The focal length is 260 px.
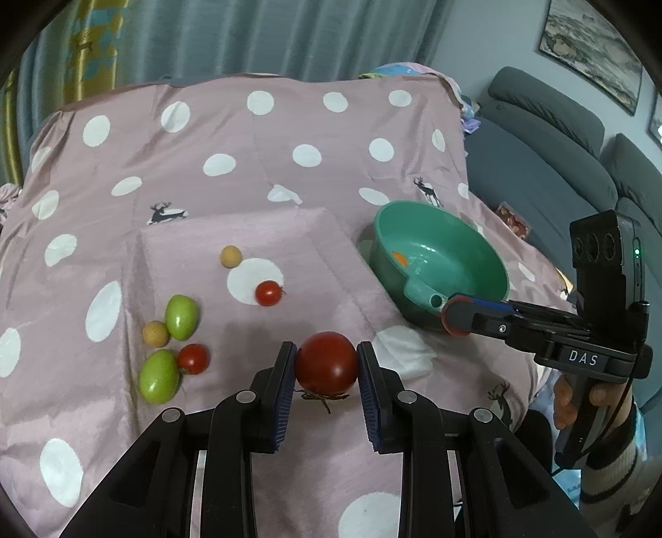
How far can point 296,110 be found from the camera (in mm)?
517

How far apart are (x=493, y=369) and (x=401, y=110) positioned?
66.6cm

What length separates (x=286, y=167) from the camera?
500 mm

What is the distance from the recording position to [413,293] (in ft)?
0.787

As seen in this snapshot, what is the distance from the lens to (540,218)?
56.9 cm

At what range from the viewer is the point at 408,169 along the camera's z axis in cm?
59.3

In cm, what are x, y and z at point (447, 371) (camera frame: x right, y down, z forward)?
(12.4, 9.3, 23.5)

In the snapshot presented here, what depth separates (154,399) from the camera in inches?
6.12

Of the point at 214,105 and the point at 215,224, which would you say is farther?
the point at 214,105

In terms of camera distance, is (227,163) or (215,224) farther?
(227,163)

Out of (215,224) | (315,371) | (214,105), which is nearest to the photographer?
(315,371)

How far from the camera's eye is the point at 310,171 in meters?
0.514

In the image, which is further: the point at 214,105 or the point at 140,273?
the point at 214,105

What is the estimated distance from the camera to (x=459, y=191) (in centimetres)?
66.1

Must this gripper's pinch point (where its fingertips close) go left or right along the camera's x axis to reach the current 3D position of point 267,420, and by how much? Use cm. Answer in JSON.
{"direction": "left", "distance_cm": 1.9}

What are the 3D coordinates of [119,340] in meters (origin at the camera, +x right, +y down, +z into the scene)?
(-0.191, 0.053, 0.170)

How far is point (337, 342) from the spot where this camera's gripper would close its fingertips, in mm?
20

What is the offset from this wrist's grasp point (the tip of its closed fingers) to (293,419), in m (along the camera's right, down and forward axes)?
(-0.030, 0.083, 0.065)

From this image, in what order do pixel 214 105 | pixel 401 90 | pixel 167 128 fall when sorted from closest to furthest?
1. pixel 167 128
2. pixel 214 105
3. pixel 401 90

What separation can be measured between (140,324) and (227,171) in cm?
35.5

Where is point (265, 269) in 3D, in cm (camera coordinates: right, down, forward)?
(-7.9, -1.6, 30.9)

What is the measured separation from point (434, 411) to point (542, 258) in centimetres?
77.4

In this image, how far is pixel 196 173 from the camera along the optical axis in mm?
423

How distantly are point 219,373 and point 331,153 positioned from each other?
535mm

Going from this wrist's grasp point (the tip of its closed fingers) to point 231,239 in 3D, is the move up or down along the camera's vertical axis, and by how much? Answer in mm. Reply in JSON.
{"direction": "up", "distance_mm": 90}

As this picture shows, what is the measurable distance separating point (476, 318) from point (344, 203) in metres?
0.364

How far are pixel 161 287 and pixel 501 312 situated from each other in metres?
0.319
